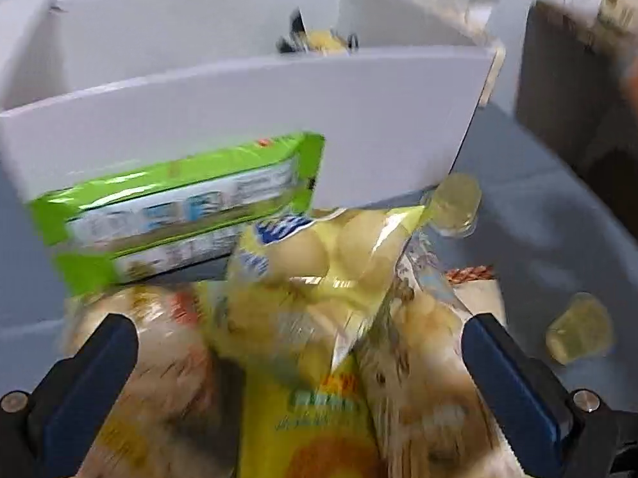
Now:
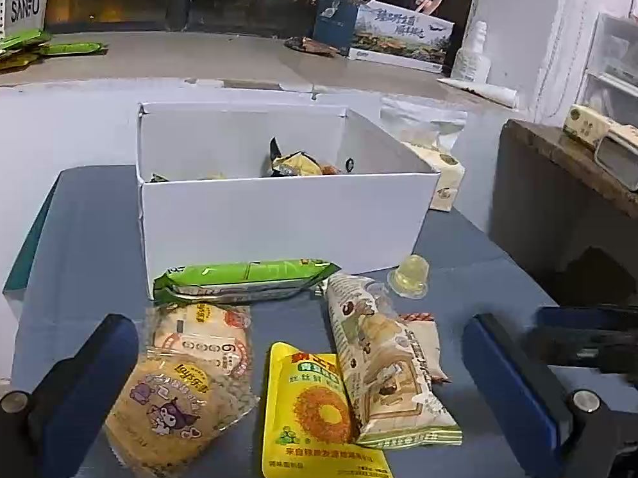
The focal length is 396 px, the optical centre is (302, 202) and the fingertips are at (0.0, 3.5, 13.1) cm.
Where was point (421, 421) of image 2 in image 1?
out of view
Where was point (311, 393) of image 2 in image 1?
[312, 453]
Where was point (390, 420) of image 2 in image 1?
out of view
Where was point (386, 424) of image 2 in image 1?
out of view
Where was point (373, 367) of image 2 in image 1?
[415, 399]
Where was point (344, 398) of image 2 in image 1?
[369, 442]
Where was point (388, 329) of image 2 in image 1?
[440, 328]
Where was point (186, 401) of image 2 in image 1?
out of view
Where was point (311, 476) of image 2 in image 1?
out of view
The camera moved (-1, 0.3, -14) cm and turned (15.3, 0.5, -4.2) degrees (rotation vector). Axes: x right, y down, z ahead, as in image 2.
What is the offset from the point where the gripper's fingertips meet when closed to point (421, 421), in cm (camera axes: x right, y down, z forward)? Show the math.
Match in image 1: out of view, so can't triangulate
Estimated depth ≈ 21.4 cm
Right of the camera ≈ 7.5 cm
Down from the camera ≈ 13.9 cm
From the fingertips = (right, down, depth) - fingertips = (7.5, 13.9, 21.4) - (0.0, 3.5, 13.1) = (7.5, 10.4, 8.3) cm
Between the fingers? no
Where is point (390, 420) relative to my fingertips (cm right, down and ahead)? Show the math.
Match in image 1: out of view, so can't triangulate
Estimated depth ≈ 20.9 cm
Right of the camera ≈ 5.3 cm
Down from the camera ≈ 13.1 cm
From the fingertips = (right, down, depth) - fingertips = (5.3, 13.1, 20.9) - (0.0, 3.5, 13.1) = (5.3, 9.6, 7.8) cm
Between the fingers? no
